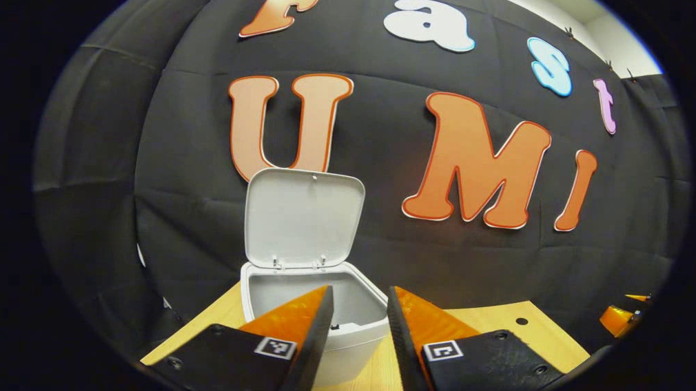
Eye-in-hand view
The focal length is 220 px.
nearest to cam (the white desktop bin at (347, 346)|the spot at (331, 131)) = white desktop bin at (347, 346)
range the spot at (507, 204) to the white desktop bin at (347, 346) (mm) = 497
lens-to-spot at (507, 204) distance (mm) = 447
